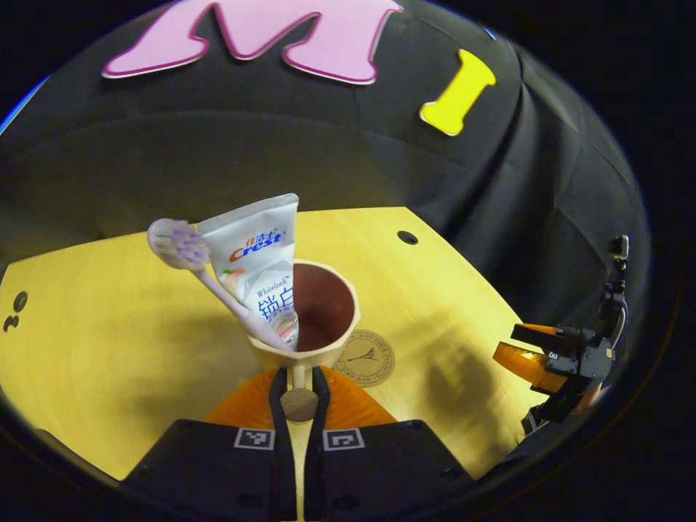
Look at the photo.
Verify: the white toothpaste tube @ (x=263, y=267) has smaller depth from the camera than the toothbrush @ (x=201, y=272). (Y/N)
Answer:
N
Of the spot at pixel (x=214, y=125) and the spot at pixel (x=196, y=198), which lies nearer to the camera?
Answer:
The spot at pixel (x=214, y=125)
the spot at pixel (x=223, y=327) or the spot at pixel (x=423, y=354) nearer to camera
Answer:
The spot at pixel (x=223, y=327)
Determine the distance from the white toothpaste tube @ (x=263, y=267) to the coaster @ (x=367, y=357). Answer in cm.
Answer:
21.5 cm
